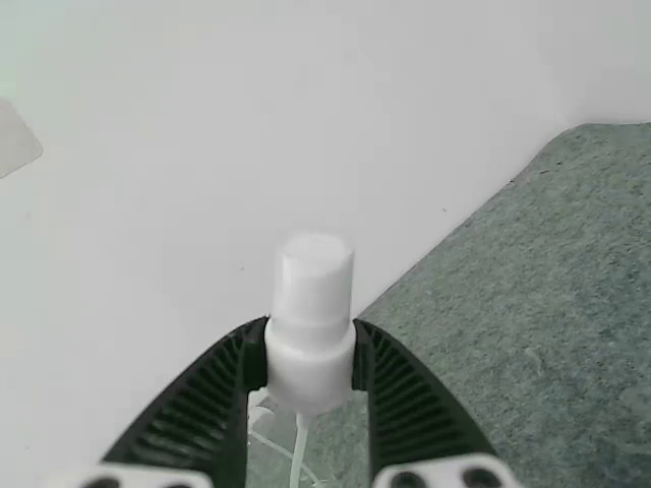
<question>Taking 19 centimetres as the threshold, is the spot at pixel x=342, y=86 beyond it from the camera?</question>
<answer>Yes</answer>
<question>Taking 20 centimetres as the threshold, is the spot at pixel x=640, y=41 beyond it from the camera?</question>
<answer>Yes</answer>
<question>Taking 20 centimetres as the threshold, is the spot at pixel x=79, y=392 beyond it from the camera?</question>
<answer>Yes</answer>
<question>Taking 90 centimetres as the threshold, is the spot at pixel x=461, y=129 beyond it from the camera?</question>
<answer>No</answer>
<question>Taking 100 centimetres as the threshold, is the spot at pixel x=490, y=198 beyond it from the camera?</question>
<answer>No</answer>
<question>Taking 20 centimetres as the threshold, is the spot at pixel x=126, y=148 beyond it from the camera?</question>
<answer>Yes</answer>
